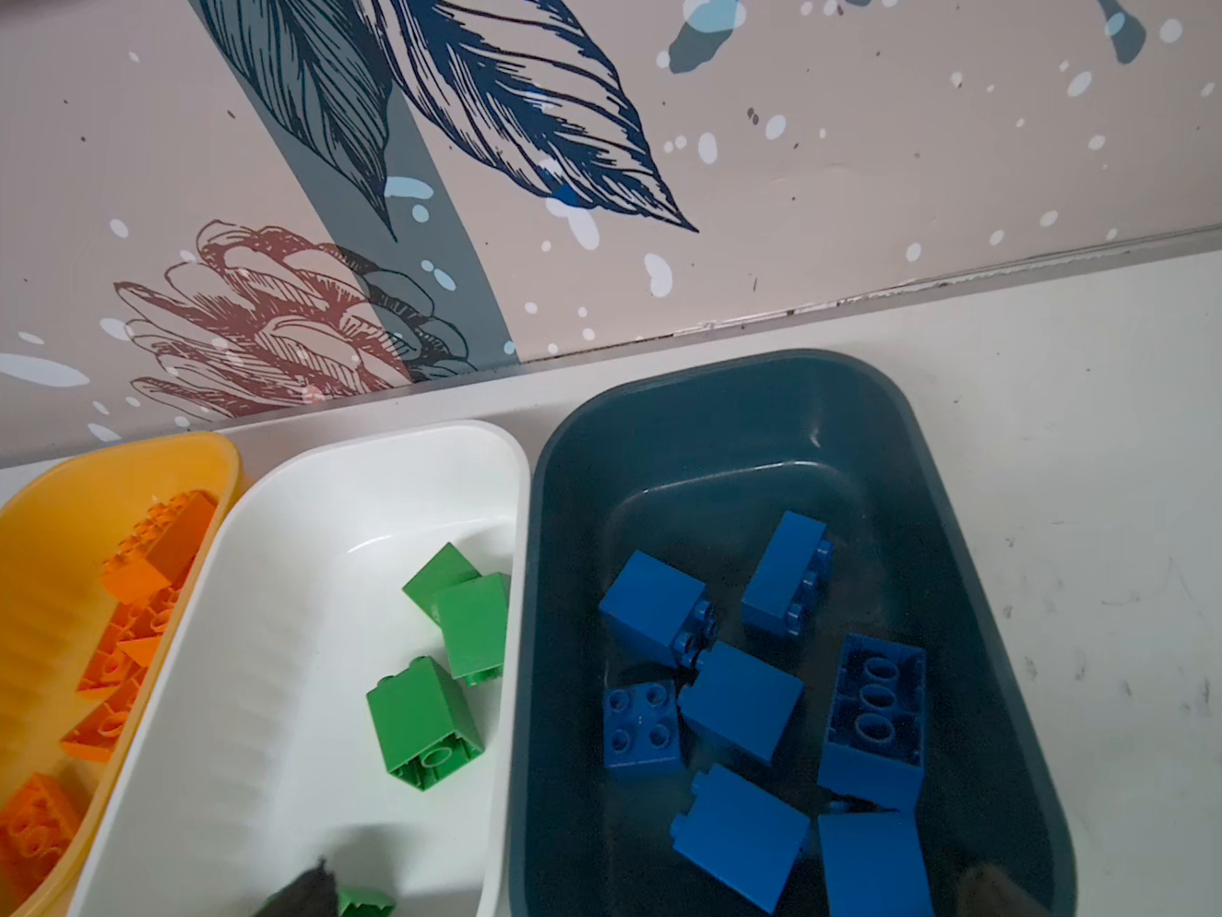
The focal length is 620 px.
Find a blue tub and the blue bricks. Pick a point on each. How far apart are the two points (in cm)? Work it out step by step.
Blue tub: at (723, 421), depth ~ 31.0 cm
Blue bricks: at (741, 702), depth ~ 23.9 cm
Difference across the image ~ 11.4 cm
Depth difference = 31.0 - 23.9 = 7.1 cm
Distance = sqrt(difference across the image**2 + depth difference**2) = sqrt(11.4**2 + 7.1**2) = 13.4 cm
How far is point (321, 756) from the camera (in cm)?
30.1
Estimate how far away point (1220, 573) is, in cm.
26.0
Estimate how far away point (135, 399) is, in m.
0.493
